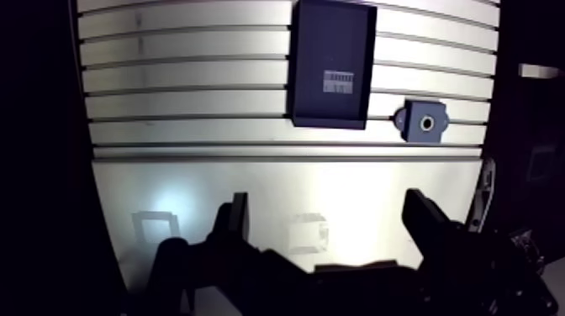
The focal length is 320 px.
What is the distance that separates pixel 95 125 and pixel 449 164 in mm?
693

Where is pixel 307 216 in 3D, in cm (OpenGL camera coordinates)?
(7.1, -10.6, -61.2)

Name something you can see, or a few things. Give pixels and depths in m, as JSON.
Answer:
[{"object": "housing", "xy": [427, 123], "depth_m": 0.542}, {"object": "bench", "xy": [211, 92], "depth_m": 0.526}, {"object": "striped label", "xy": [340, 82], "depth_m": 0.519}, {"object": "dark tray", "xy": [332, 34], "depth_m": 0.489}]

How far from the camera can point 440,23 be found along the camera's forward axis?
0.48 meters

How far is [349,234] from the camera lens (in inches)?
24.98

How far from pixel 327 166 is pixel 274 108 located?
0.14 metres

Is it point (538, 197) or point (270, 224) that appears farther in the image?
point (538, 197)

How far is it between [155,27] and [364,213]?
518 mm

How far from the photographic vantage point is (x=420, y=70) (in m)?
0.52

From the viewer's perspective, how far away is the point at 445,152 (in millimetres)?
583

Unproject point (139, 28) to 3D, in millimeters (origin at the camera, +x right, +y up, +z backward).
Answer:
(-218, 223, -475)

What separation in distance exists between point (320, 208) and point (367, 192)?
96 mm

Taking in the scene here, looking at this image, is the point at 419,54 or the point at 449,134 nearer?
the point at 419,54

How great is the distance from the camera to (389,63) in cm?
51.8

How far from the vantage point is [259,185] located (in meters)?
0.58

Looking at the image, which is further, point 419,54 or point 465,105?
point 465,105

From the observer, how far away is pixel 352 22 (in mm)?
482

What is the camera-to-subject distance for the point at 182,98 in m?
0.53
